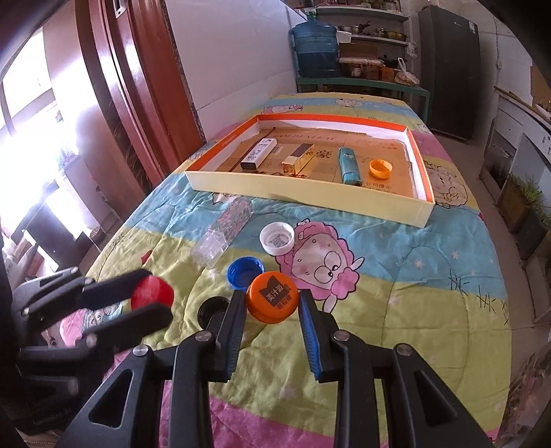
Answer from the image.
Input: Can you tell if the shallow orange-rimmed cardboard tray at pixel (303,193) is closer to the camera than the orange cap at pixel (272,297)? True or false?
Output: false
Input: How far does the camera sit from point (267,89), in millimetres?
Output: 653 mm
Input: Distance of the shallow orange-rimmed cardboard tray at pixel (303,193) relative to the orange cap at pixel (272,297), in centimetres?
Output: 13.1 cm
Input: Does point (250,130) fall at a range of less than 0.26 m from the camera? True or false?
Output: false
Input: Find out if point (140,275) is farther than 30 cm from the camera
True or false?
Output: false
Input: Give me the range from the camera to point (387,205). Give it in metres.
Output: 0.178 m
